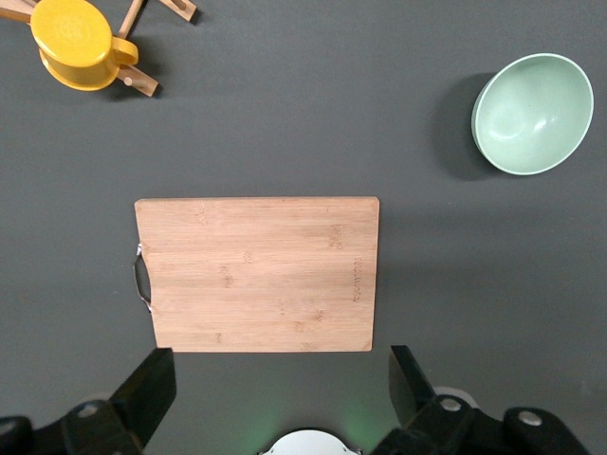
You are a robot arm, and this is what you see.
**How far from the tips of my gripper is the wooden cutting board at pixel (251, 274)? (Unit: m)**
0.365 m

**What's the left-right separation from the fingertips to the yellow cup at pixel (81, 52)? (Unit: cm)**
left 21.0 cm

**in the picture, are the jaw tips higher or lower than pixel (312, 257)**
lower

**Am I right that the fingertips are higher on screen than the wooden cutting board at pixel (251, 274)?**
no

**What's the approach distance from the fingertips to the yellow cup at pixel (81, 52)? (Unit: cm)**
21.1 cm

